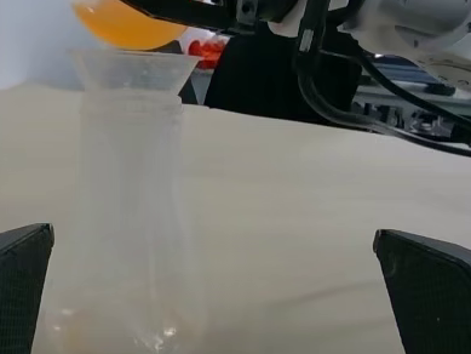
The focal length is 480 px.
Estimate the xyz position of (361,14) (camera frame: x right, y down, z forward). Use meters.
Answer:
(0.066, -0.086, 0.269)

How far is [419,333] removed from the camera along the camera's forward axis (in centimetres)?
8.6

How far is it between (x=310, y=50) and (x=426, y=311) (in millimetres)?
174

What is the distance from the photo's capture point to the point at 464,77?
0.306m

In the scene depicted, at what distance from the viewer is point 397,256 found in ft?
0.318

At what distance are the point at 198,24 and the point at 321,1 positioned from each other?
70mm

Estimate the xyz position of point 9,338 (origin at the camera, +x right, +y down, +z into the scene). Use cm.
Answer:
(-3.6, 2.5, 7.0)

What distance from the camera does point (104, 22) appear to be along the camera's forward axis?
0.290m

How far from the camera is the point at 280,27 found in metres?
0.280

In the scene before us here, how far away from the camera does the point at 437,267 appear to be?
8.2cm

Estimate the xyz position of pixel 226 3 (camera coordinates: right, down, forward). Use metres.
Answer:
(-0.005, -0.094, 0.267)

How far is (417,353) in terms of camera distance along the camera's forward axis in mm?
86

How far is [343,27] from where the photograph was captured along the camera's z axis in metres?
0.278

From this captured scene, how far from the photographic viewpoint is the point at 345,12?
0.884ft
